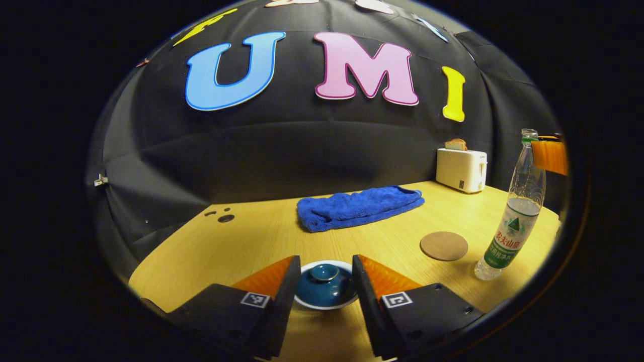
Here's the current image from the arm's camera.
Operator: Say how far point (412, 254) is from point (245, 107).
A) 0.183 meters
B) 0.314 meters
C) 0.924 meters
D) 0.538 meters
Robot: D
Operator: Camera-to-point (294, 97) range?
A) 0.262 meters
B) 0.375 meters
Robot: B
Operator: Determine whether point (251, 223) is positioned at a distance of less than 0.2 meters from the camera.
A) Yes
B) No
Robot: B
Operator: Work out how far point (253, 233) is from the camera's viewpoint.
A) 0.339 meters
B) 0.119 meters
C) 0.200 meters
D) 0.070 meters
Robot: A
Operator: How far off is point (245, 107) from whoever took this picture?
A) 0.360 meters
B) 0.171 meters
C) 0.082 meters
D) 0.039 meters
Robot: A
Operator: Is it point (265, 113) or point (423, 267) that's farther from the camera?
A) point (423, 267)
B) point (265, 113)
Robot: B
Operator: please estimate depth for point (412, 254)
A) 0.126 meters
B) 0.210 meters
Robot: B
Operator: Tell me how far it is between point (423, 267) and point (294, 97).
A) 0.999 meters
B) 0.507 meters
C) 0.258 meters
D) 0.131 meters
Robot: B
